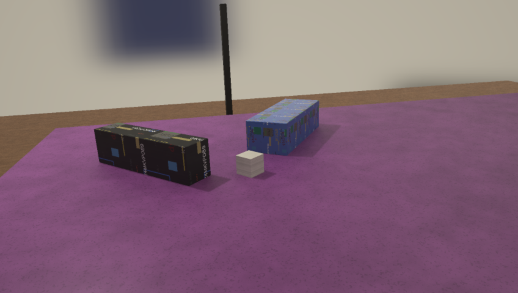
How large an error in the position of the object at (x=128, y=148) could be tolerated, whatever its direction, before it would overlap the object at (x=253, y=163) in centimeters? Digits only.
4.4
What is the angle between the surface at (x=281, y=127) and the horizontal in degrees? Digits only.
90
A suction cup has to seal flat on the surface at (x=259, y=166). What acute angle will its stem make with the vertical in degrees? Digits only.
90
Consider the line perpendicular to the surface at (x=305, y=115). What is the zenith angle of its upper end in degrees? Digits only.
89
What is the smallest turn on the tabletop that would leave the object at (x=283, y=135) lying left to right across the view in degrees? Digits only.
66
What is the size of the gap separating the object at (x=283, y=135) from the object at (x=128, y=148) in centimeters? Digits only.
13.1
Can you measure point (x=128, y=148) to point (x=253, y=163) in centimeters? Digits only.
22.1
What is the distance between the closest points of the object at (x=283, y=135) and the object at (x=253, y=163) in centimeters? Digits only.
8.0
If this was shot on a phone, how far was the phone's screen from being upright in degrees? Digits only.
18
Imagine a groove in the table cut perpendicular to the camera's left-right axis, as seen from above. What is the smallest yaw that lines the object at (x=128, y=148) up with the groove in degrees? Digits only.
55
